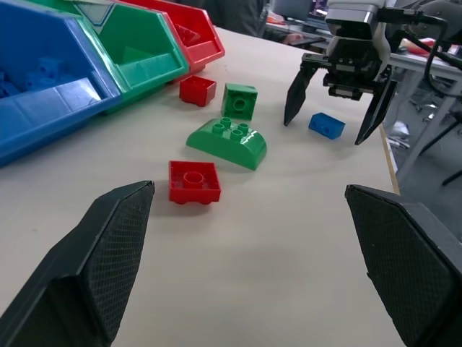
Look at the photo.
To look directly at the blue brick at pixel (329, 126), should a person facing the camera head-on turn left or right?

left

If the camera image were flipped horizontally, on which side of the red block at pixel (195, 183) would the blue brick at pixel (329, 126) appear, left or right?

left

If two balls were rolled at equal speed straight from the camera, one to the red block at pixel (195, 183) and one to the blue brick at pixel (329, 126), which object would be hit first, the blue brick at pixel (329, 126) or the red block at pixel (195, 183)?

the red block

